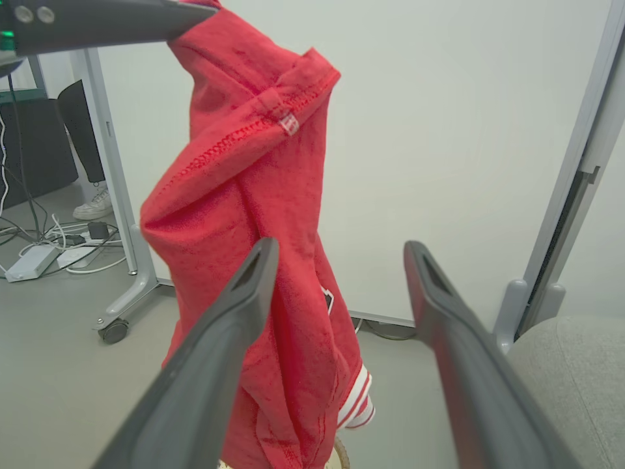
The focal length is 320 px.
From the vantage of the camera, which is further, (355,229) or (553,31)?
(355,229)

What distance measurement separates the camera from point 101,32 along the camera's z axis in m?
0.12

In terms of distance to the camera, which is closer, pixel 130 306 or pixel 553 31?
pixel 553 31

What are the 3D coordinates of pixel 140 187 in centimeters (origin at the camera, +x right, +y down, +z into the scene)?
(-42.6, -11.6, 82.8)

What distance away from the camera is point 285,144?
0.14 m

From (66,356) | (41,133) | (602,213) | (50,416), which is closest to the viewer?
(602,213)

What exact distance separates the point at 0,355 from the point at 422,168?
42.28 inches

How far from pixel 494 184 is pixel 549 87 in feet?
0.61

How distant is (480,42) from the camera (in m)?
0.49

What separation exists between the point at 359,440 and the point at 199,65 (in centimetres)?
67.4

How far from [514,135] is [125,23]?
612 mm

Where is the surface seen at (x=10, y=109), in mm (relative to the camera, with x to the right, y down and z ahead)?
(-1379, -573, 1504)

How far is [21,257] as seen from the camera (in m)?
1.16

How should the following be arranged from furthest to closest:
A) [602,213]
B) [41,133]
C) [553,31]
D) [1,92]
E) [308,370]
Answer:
1. [41,133]
2. [1,92]
3. [602,213]
4. [553,31]
5. [308,370]

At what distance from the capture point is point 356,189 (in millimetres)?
667

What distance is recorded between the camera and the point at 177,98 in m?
0.69

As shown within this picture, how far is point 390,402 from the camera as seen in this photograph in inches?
26.33

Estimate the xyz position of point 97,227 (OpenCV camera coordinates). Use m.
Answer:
(-0.823, -0.027, 1.280)

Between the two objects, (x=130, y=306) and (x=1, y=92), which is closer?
(x=130, y=306)

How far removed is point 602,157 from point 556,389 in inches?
17.22

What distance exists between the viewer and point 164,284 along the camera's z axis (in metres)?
0.95

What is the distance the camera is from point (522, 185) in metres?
0.57

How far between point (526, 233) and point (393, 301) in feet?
1.09
